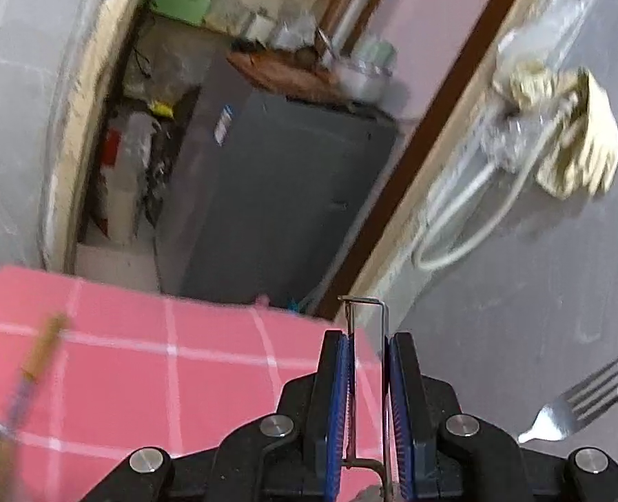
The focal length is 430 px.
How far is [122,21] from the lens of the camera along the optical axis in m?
0.538

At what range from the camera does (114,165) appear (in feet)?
4.839

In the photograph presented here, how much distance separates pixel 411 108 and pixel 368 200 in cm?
32.4

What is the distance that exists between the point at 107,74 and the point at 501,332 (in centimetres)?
88.4

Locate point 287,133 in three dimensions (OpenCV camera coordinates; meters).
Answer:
(-0.061, -0.310, 1.103)

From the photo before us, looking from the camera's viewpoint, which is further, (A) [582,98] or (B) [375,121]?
(B) [375,121]

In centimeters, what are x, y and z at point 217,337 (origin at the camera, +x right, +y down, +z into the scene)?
(-9.4, 8.7, 41.8)

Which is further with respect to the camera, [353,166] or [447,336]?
[353,166]

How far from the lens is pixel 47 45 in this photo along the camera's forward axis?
0.494m

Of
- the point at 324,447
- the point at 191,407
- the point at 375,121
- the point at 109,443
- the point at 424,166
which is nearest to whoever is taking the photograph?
the point at 324,447

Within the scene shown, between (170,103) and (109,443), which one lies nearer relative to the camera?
(109,443)

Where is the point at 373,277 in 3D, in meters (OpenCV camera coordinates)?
(0.154, 0.065, 1.007)

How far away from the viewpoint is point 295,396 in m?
0.094

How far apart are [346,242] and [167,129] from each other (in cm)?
88.8

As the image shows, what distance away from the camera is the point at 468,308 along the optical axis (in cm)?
89.3

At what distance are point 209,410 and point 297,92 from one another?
916mm

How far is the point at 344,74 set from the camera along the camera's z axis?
1.225 meters

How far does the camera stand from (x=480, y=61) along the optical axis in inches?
30.63

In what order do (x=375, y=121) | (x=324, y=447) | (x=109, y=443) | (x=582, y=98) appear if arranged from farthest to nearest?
(x=375, y=121) → (x=582, y=98) → (x=109, y=443) → (x=324, y=447)

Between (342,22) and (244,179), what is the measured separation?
104.3cm

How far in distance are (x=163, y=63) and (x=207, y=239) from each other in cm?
99.7

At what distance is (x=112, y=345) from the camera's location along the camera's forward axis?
1.160ft

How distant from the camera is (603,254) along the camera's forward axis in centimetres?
62.5
